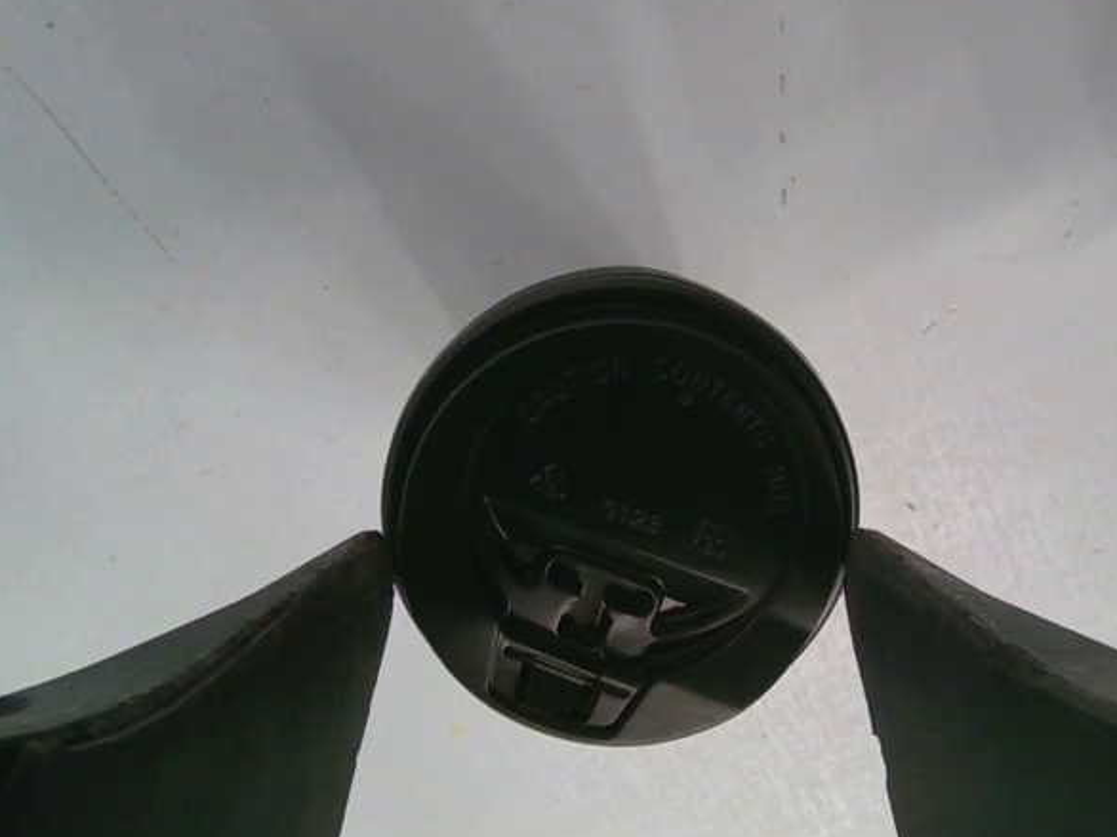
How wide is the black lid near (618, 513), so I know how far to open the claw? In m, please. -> about 0.081 m
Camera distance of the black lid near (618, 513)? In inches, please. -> about 5.5 in
